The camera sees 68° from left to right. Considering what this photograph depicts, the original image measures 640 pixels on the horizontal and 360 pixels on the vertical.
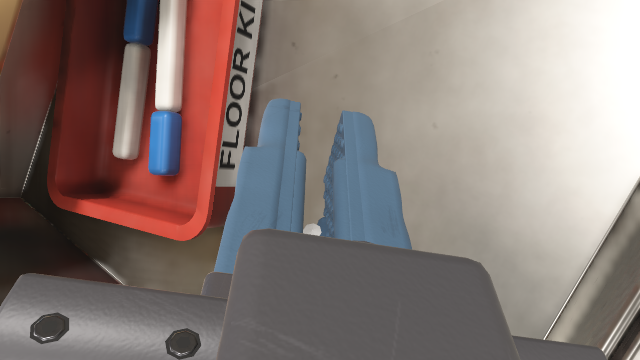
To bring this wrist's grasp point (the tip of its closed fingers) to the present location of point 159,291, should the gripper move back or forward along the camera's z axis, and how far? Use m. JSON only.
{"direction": "back", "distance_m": 0.086}

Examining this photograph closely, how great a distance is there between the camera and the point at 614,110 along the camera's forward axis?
0.224 meters

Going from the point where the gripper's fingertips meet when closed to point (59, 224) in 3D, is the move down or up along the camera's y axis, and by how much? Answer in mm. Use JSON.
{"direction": "down", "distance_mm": 51}

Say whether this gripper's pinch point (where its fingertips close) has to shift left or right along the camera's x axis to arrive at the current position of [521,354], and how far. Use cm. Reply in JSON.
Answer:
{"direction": "right", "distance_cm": 3.5}

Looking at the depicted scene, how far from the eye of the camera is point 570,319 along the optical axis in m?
0.202

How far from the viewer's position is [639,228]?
0.168 meters

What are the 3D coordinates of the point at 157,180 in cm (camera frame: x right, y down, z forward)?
(-12.0, 0.0, 34.8)

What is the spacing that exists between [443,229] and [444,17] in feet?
0.382

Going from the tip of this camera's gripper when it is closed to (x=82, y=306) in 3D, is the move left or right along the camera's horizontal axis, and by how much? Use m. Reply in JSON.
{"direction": "left", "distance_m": 0.032}

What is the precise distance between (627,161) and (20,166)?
17.70 inches

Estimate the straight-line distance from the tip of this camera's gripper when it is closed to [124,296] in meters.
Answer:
0.097

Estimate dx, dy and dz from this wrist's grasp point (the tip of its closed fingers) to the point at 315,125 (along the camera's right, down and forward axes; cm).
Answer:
(-0.1, -2.1, 13.7)

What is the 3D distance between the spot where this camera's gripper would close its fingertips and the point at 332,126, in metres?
0.134

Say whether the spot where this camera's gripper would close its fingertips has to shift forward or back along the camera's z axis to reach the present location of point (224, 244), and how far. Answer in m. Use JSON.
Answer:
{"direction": "back", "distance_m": 0.063}

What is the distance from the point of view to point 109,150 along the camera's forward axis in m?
0.371

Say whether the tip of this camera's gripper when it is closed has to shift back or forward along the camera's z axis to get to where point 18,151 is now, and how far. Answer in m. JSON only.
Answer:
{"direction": "forward", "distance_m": 0.248}

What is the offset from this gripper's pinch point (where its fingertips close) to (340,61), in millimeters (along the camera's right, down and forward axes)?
(15, -59, 130)

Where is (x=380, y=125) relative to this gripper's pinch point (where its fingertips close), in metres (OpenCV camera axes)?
(0.037, -0.019, 0.118)

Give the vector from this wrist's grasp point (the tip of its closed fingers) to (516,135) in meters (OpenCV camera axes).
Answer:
(0.103, -0.010, 0.085)
